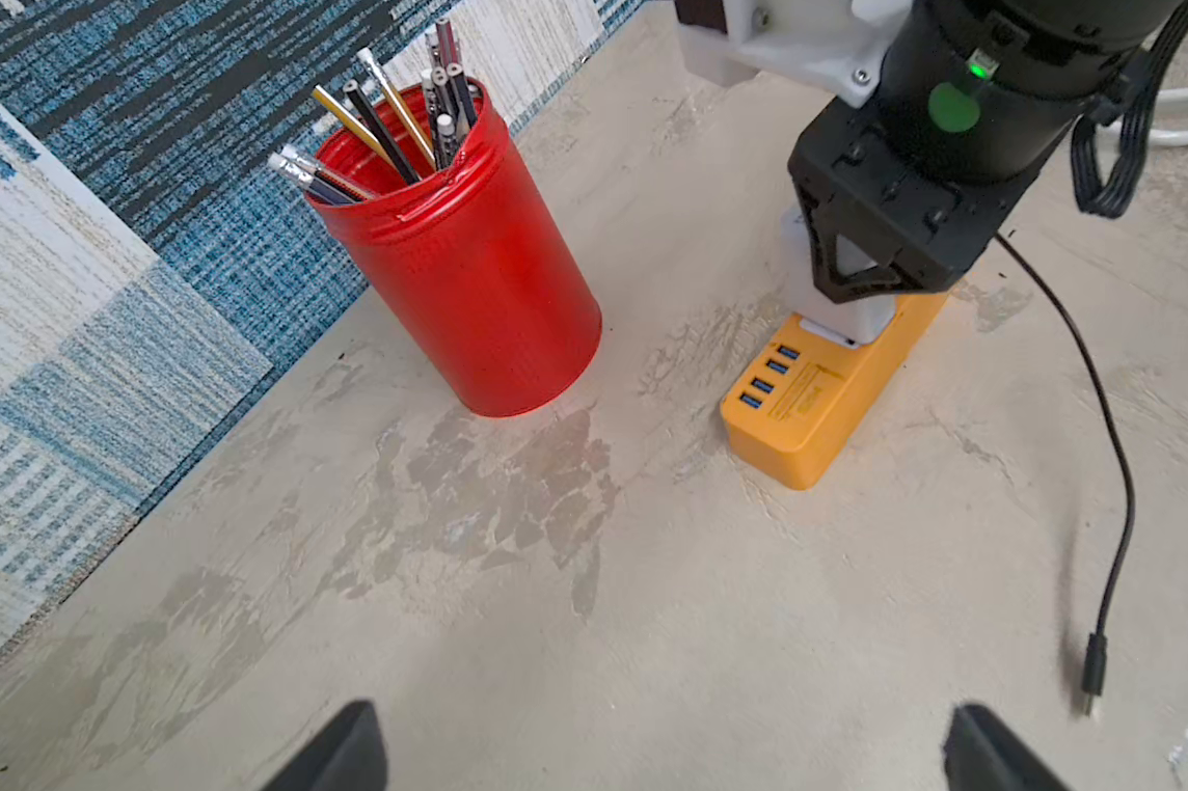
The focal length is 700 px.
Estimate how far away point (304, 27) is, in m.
0.529
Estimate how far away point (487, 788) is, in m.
0.286
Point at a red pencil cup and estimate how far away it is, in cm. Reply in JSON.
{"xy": [460, 252], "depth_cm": 34.6}
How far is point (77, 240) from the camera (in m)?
0.448
